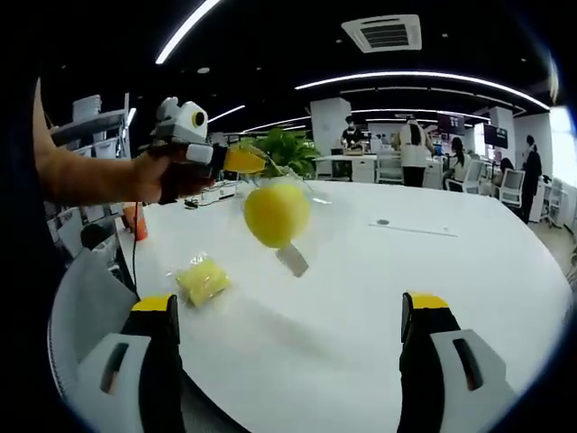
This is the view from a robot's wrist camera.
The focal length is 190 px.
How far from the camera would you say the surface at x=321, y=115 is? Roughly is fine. 200 in
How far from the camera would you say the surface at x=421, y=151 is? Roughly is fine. 80 in
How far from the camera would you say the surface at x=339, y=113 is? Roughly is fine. 190 in
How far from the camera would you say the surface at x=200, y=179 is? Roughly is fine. 10 in
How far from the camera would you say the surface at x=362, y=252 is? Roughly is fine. 16 in
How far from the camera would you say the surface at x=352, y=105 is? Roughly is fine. 203 in
